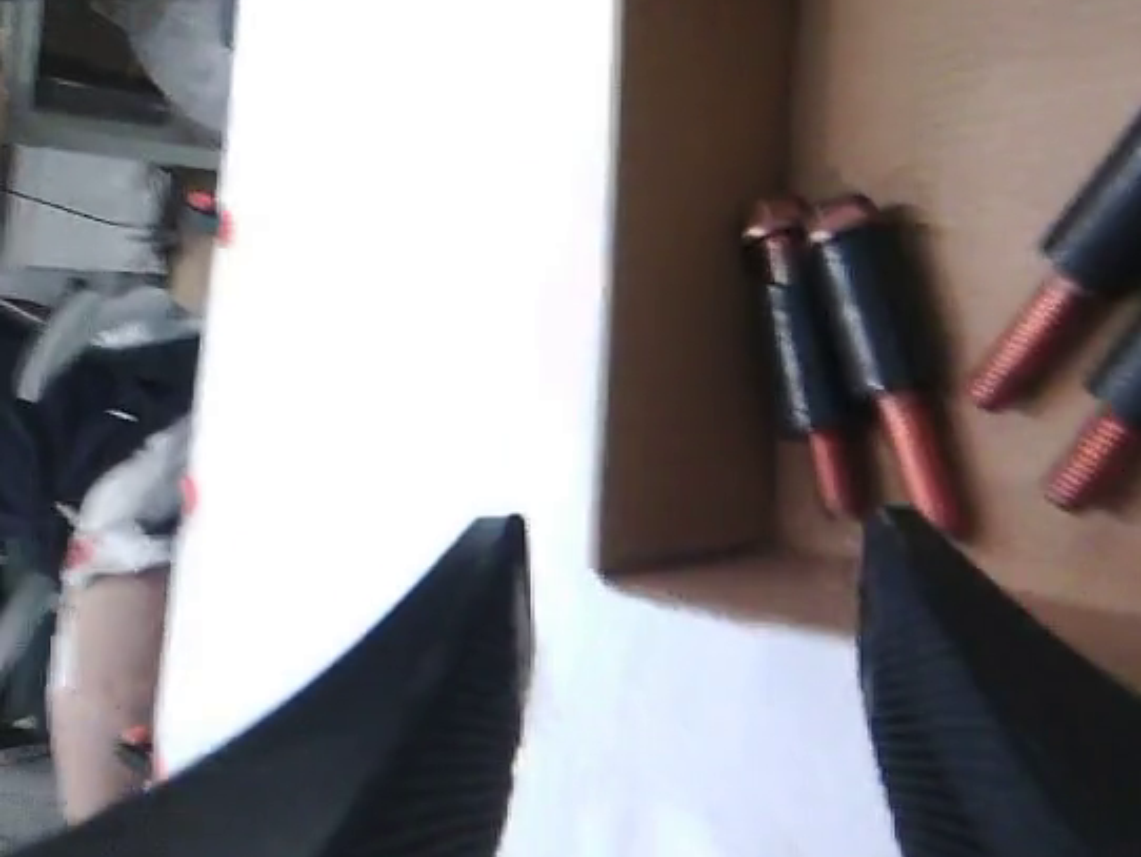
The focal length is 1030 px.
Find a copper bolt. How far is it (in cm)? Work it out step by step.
Position in the image: (1059, 312)
Endpoints: (981, 405), (1079, 287)
Apparent span = √((1079 − 981)² + (405 − 287)²) = 153 px
Actual span ≈ 3.0 cm
Depth = focal length × actual span / apparent span = 1030 × 3.0 / 153 = 20.2 cm
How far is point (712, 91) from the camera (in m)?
0.250
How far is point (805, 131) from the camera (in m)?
0.254
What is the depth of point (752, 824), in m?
0.256
